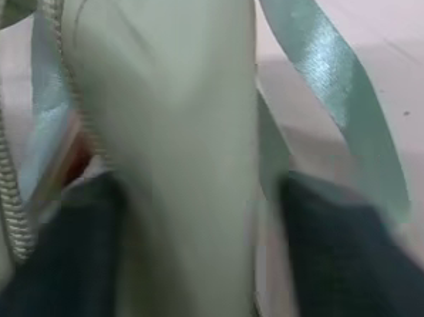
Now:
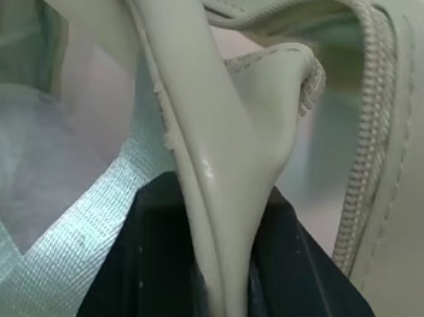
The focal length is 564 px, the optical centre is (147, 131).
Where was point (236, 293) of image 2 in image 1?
moved
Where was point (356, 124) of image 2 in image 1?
moved
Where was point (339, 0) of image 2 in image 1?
moved
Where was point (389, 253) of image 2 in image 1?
moved
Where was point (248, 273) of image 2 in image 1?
on the gripper
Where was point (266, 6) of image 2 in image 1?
moved
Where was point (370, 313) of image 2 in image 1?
on the gripper
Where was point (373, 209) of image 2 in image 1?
moved
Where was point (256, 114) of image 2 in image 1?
moved
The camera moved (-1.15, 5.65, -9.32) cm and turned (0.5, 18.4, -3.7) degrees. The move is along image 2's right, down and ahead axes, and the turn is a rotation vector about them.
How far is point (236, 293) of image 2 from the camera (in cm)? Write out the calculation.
In image 1: it moved, so can't triangulate
Estimated depth ≈ 6.3 cm
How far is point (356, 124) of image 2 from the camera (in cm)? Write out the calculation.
In image 1: it moved, so can't triangulate
Estimated depth ≈ 9.5 cm
